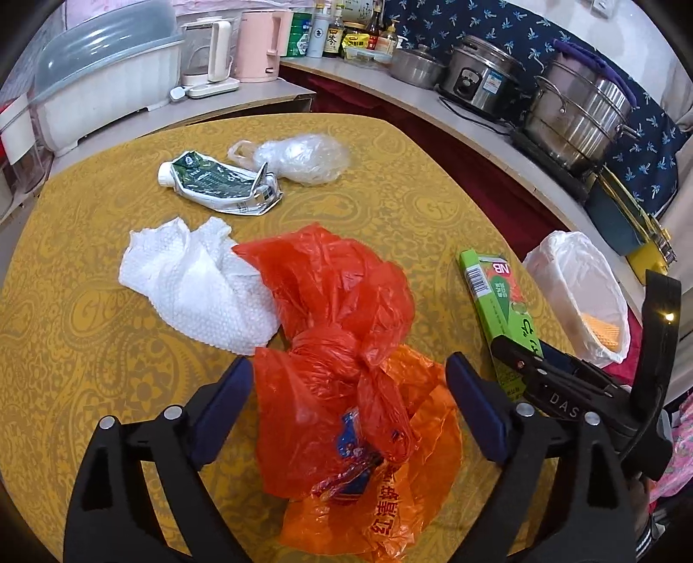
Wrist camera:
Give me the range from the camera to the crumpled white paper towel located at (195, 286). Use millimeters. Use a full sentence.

The distance between the lens and the crumpled white paper towel located at (195, 286) is 172 mm.

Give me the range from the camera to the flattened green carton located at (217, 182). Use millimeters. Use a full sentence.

The distance between the lens and the flattened green carton located at (217, 182) is 232 mm.

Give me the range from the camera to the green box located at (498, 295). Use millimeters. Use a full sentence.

The distance between the lens and the green box located at (498, 295) is 210 mm.

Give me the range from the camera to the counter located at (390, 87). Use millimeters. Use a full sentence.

The distance between the lens and the counter located at (390, 87) is 574 mm.

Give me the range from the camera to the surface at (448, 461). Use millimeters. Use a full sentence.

The distance between the lens and the surface at (448, 461) is 131 mm.

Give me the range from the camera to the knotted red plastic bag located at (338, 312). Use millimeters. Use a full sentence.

The distance between the lens and the knotted red plastic bag located at (338, 312) is 133 mm.

